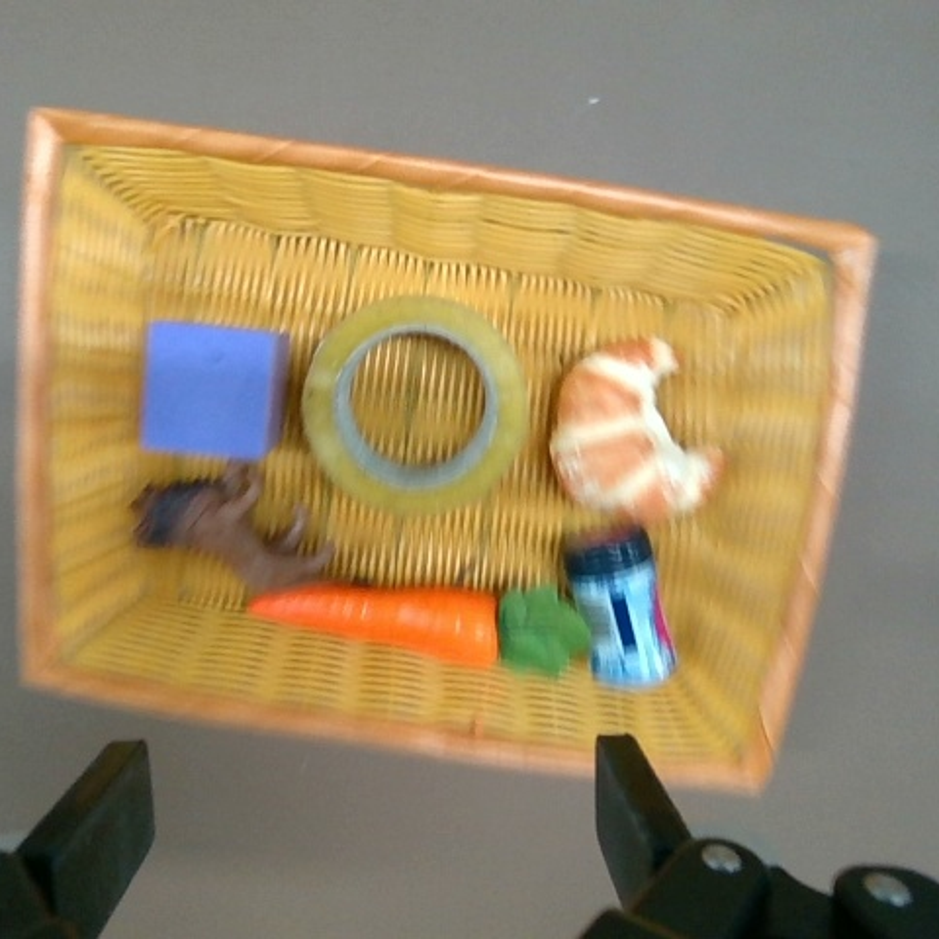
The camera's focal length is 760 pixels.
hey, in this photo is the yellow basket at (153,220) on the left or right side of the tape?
left
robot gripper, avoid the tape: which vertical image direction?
down
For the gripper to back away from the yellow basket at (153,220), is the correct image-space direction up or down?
down
